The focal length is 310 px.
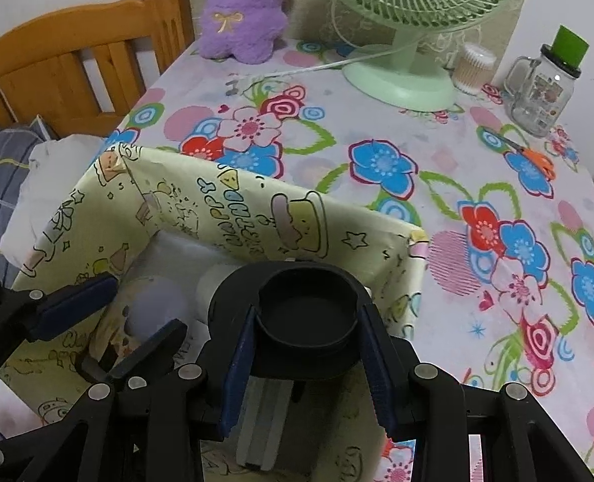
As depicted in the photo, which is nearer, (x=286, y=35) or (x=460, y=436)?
(x=460, y=436)

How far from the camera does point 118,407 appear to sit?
64 millimetres

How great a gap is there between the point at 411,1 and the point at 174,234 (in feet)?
0.993

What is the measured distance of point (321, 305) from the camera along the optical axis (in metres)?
0.123

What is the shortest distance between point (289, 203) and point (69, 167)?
41.7 cm

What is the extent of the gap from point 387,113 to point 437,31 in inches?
4.86

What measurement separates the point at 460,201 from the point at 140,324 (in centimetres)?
29.7

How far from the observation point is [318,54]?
16.47 inches

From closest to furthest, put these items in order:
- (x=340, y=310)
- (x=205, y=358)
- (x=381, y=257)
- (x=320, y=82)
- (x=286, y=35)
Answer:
1. (x=205, y=358)
2. (x=340, y=310)
3. (x=381, y=257)
4. (x=320, y=82)
5. (x=286, y=35)

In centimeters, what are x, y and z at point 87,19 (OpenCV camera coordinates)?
(-40.8, -42.2, 37.3)

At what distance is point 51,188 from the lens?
13.66 inches

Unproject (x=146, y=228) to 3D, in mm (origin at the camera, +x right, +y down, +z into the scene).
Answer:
(-114, -9, 215)

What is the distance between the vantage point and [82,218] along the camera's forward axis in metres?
0.153

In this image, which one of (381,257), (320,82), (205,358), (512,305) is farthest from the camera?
(320,82)

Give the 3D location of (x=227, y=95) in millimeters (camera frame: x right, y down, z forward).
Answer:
(-88, -180, 348)

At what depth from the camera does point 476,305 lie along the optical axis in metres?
0.222

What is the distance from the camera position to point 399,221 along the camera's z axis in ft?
0.468

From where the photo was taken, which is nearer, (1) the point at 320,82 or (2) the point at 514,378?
(2) the point at 514,378

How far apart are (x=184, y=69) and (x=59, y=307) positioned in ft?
1.336

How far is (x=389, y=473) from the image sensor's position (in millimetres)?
158

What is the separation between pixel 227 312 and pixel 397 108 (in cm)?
33.7

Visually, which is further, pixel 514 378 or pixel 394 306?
pixel 514 378

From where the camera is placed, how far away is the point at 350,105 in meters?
0.347
